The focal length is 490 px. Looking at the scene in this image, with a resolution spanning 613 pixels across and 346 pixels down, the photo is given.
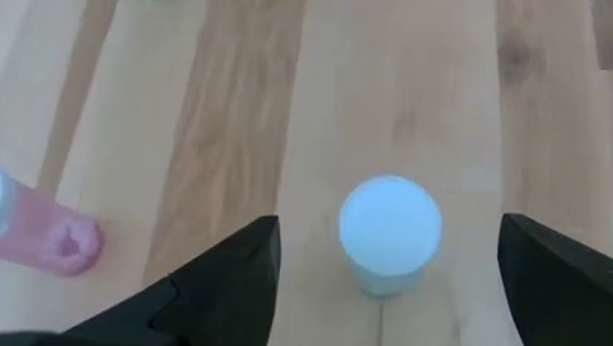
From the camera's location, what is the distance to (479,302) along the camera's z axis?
6.87 inches

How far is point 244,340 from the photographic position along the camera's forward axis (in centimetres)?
8.2

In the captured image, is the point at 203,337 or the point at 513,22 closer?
the point at 203,337

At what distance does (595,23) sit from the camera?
208 mm

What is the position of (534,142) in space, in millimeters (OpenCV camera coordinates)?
(93, -12, 192)

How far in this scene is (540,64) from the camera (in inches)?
8.04

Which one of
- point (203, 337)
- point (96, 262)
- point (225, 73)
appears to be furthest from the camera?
point (225, 73)

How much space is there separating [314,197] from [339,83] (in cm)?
5.2

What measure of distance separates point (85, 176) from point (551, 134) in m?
0.19

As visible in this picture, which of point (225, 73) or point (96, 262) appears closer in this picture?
point (96, 262)

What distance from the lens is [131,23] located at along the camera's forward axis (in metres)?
0.23

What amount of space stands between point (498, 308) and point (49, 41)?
226 millimetres

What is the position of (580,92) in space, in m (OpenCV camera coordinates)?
(0.116, -0.034, 0.198)

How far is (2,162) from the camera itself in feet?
0.70

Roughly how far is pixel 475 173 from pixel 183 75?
13.2 cm

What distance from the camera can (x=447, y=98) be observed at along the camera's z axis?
0.20 m

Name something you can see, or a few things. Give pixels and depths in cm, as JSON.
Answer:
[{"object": "bluish bottle", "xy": [388, 233], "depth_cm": 12.4}]

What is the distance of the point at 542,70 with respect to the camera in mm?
203
